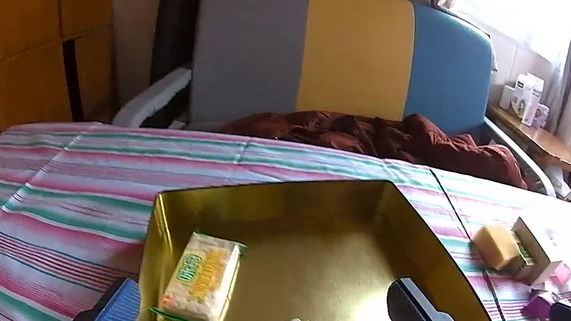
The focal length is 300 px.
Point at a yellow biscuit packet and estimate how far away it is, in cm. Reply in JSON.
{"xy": [200, 283], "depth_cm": 24.4}
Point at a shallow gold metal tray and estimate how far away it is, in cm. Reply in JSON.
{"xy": [418, 220], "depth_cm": 28.7}
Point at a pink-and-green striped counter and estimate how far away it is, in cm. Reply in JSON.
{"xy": [22, 202], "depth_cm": 33.4}
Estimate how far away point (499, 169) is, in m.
0.523
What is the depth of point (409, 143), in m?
0.757
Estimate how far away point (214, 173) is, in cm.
42.4
